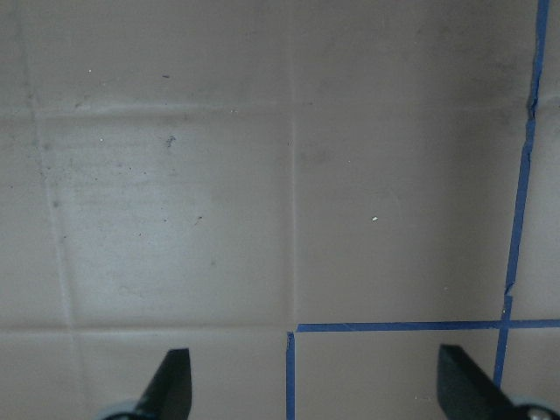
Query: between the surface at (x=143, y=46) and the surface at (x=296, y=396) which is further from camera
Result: surface at (x=296, y=396)
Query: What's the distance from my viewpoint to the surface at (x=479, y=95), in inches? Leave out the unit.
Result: 15.3
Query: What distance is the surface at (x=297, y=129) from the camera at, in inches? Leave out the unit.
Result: 15.6
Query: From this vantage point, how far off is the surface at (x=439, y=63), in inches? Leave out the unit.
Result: 15.0
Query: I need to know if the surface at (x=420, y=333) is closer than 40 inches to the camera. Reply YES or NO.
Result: YES
